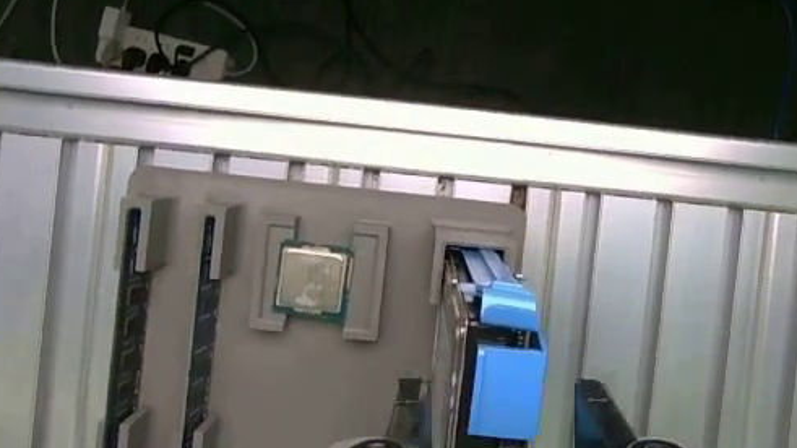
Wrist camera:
If a depth image from this camera shows near things brighter, would the processor chip at (310, 281) appear darker than the disk?
Yes.
Suppose wrapping paper unrolled sideways across the frame reached the processor chip at (310, 281) first and the disk second. Which edge, left or right, did it start at?
Left.
Cutting a taut straight cable from the camera to each object, which object, the processor chip at (310, 281) or the disk, gets the shorter cable?
The disk.
Which way in the image would the disk need to slide to cover the processor chip at (310, 281), right or left?
Left.
